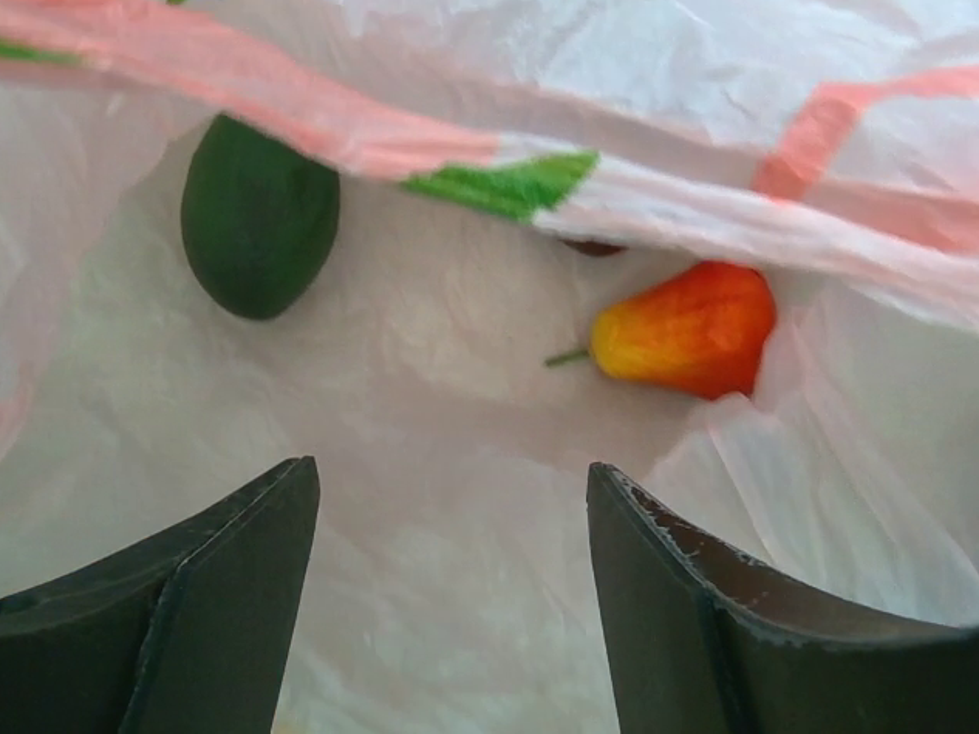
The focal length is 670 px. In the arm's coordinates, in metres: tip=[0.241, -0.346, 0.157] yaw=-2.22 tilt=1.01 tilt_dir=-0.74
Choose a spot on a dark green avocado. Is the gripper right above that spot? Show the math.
Dark green avocado: at (260, 217)
Going straight down, the gripper lands at: (417, 476)
Error right in the picture: about -0.060 m
Error up in the picture: about 0.089 m
Picture right, in the arm's axes = (cos(yaw), sin(yaw)) = (cos(-2.22), sin(-2.22)) = (-0.605, -0.797)
Picture up, in the arm's axes = (-sin(yaw), cos(yaw)) = (0.797, -0.605)
Move = error right * picture right + error up * picture up = -0.060 * (-0.605, -0.797) + 0.089 * (0.797, -0.605) = (0.107, -0.006) m
Target = tip + move = (0.241, -0.346) + (0.107, -0.006) = (0.348, -0.352) m
Length of the move = sqrt(0.107^2 + (-0.006)^2) = 0.107 m
Lined up (within 0.02 m)? 0.107 >= 0.02, so no
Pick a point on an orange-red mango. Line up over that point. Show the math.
Orange-red mango: at (689, 328)
Going straight down, the gripper lands at: (417, 476)
Error right in the picture: about 0.103 m
Error up in the picture: about 0.057 m
Picture right, in the arm's axes = (cos(yaw), sin(yaw)) = (cos(-2.22), sin(-2.22)) = (-0.605, -0.797)
Picture up, in the arm's axes = (-sin(yaw), cos(yaw)) = (0.797, -0.605)
Move = error right * picture right + error up * picture up = 0.103 * (-0.605, -0.797) + 0.057 * (0.797, -0.605) = (-0.017, -0.117) m
Target = tip + move = (0.241, -0.346) + (-0.017, -0.117) = (0.224, -0.463) m
Length of the move = sqrt((-0.017)^2 + (-0.117)^2) = 0.118 m
Lined up to begin with (within 0.02 m)? 0.118 >= 0.02, so no
